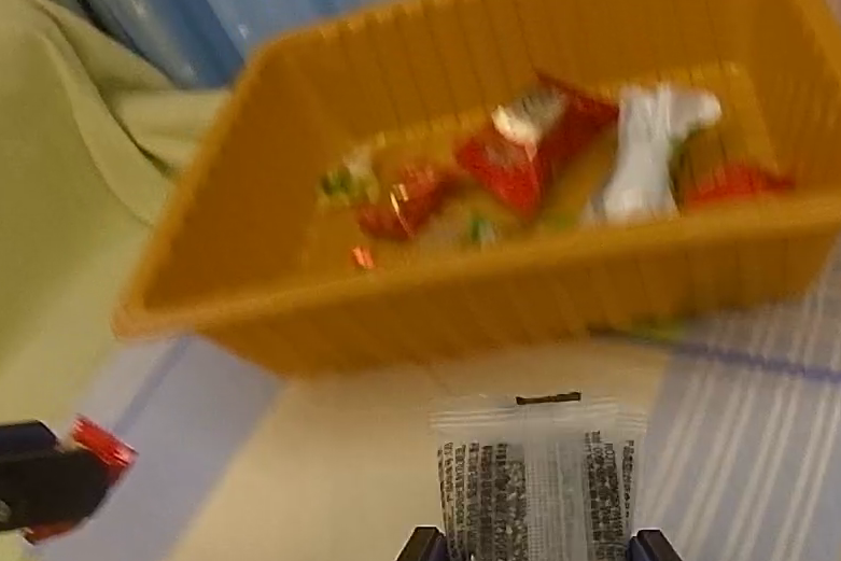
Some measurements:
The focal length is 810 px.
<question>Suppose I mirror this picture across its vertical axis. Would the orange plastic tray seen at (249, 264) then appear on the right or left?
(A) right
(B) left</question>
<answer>A</answer>
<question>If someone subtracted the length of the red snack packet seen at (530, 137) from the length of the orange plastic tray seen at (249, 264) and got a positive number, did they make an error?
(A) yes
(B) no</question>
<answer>B</answer>
